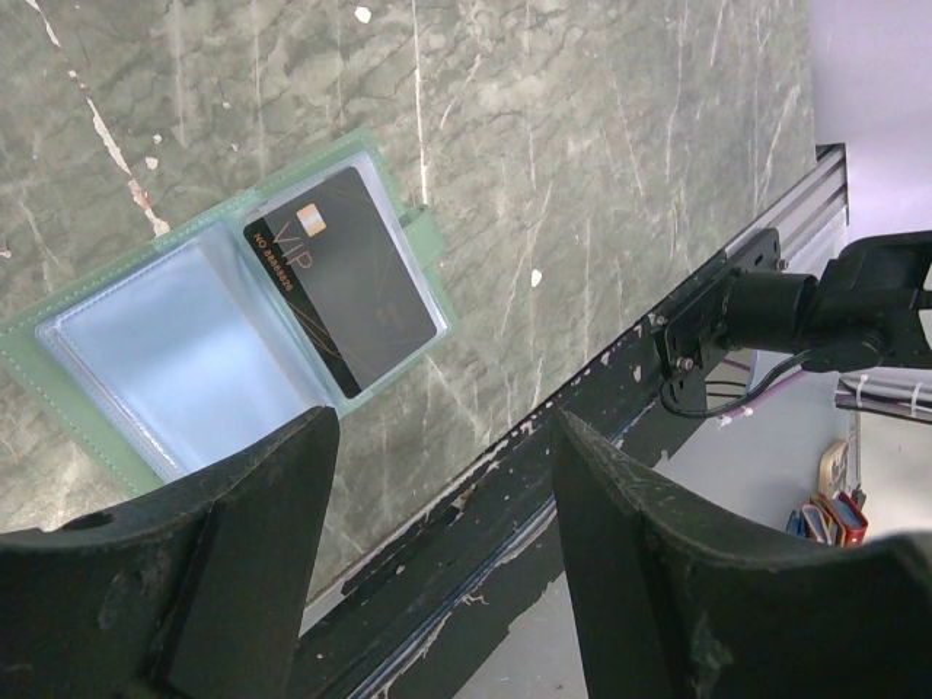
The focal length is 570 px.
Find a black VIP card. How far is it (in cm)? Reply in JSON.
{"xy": [328, 254], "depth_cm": 23.4}
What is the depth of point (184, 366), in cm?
21.1
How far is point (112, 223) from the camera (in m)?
0.20
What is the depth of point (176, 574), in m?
0.07
